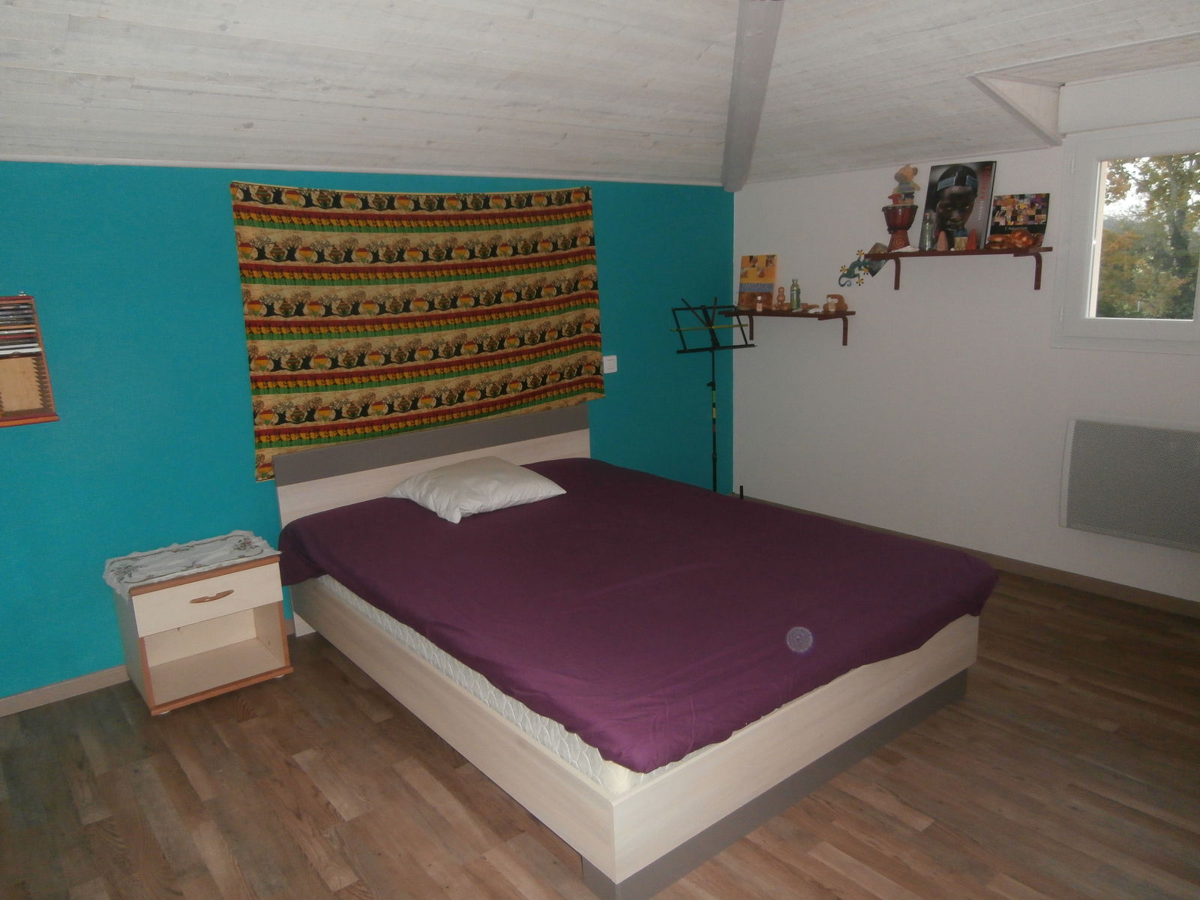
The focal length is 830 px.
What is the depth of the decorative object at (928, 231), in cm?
353.7
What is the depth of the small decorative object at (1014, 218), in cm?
332.1
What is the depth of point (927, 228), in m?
3.504
